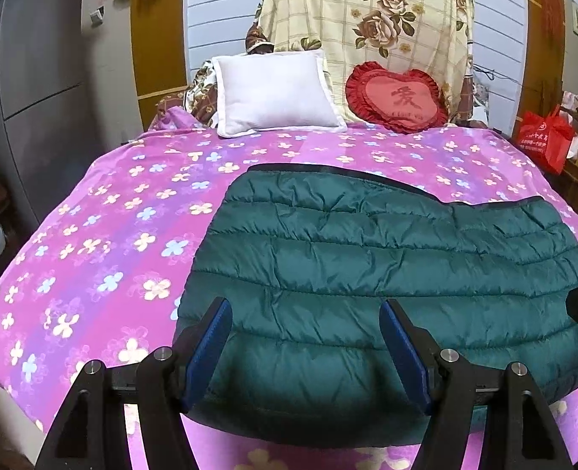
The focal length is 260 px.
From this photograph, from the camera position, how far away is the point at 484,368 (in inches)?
2.44

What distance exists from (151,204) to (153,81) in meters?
1.107

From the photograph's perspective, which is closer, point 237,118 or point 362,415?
point 362,415

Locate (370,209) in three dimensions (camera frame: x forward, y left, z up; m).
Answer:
(0.227, -0.073, 0.023)

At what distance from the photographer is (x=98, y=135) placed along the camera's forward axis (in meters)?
1.326

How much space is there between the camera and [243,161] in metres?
0.587

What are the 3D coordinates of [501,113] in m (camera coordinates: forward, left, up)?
(0.957, -1.152, 0.685)

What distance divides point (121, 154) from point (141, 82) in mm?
850

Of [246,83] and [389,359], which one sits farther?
[246,83]

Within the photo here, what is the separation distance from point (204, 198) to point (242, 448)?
0.406 metres

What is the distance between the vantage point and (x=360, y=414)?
122 millimetres

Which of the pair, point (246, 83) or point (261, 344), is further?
point (246, 83)

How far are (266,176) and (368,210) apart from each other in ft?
0.344

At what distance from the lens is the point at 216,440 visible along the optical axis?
16.1cm

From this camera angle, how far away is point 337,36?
2.766ft

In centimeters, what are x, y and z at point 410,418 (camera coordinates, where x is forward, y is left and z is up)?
(11.5, -7.1, -10.9)

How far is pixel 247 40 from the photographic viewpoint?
816 millimetres

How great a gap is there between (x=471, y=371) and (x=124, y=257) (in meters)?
0.416

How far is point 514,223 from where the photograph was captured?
22.9 centimetres

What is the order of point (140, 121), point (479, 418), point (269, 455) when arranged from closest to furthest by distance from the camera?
point (479, 418)
point (269, 455)
point (140, 121)

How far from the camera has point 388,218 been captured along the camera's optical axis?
21.0 centimetres

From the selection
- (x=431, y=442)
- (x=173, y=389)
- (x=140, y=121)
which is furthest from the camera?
(x=140, y=121)

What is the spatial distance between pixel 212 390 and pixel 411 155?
699 millimetres
